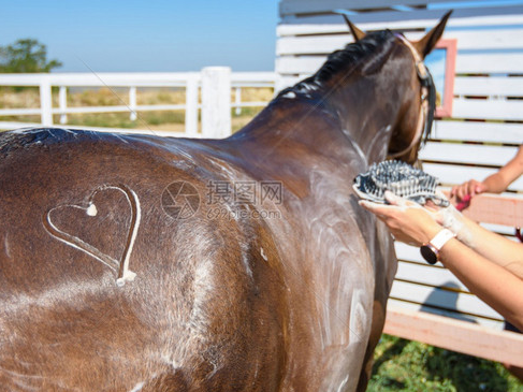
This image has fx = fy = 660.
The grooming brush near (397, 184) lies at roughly 1.20 meters from the camera.
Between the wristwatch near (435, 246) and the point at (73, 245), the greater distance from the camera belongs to the wristwatch near (435, 246).
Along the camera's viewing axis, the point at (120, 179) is 1.00 meters out.
